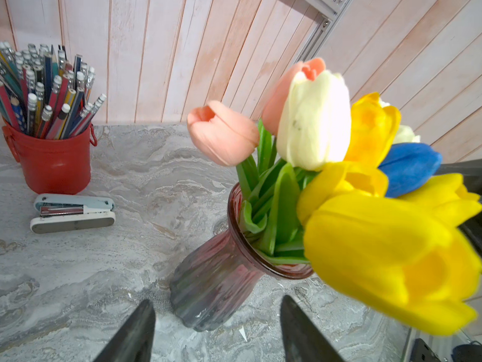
my fingertips and the yellow flower at (375,120): how far apart, in cm?
Answer:
10.9 cm
how to center the jaws on the blue tulip at (412,161)? left or right, up or down, how much
(Unit: cm)
Answer:
Right by 10.9 cm, up by 4.7 cm
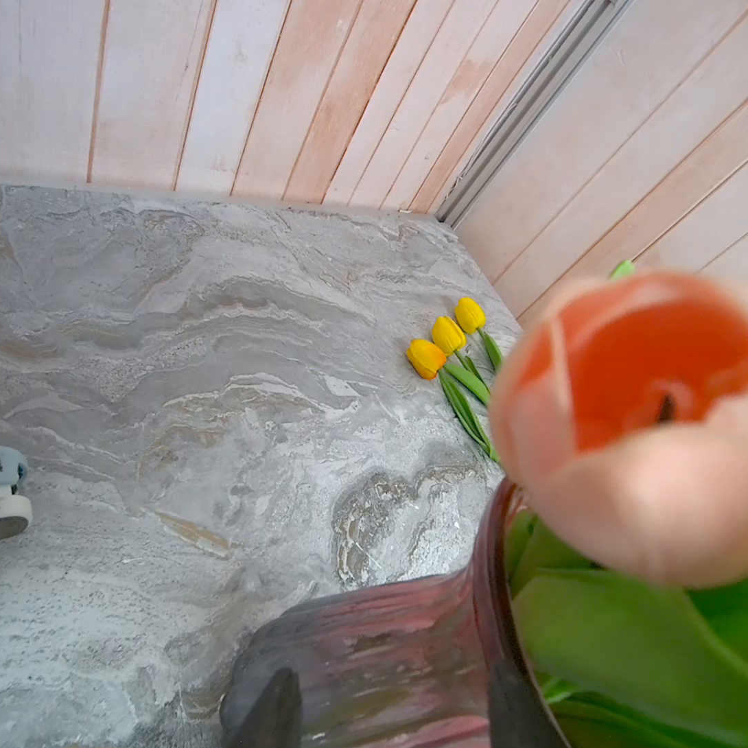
my fingertips and the yellow flower at (428,358): how far apart, in cm?
Answer:
40.3 cm
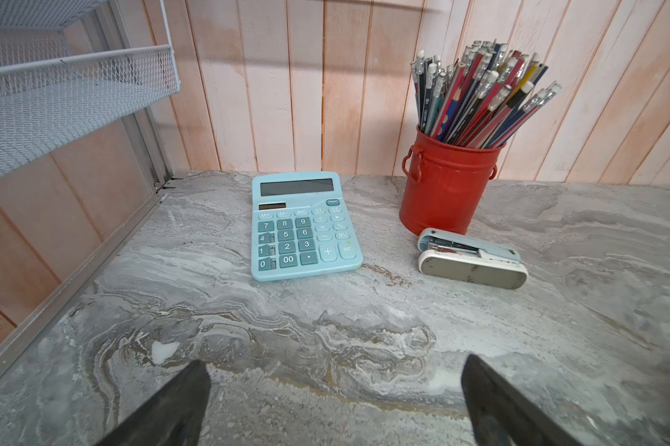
my fingertips and the red pencil cup: how far apart, in cm?
Answer:
23.5 cm
